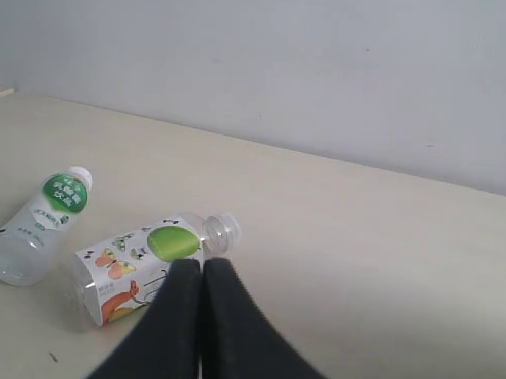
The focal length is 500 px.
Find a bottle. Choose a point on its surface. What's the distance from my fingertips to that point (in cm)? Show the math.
Where the fingertips would meet: at (205, 297), depth ≈ 12.0 cm
Bottle: at (21, 251), depth ≈ 49.8 cm
Forward = object depth - fingertip depth = 49.8 - 12.0 = 37.8 cm
Right of the fingertips ≈ -17.5 cm
Down from the fingertips ≈ 6.0 cm
Straight-line distance = sqrt(forward^2 + right^2 + down^2) = sqrt(37.8^2 + (-17.5)^2 + 6.0^2) = 42.1 cm
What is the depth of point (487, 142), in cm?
65.9
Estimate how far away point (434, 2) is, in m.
0.619
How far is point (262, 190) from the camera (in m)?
0.687
